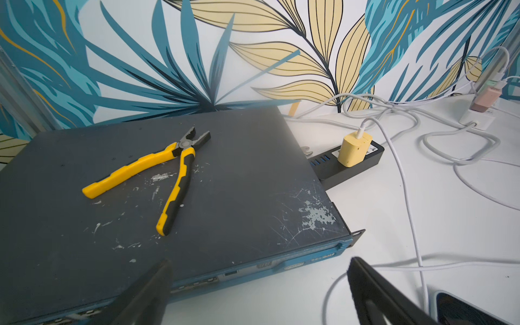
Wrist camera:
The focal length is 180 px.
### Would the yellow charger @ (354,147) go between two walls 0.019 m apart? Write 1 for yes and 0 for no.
0

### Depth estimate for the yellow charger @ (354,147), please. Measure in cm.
27.3 cm

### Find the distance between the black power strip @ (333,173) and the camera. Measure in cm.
29.0 cm

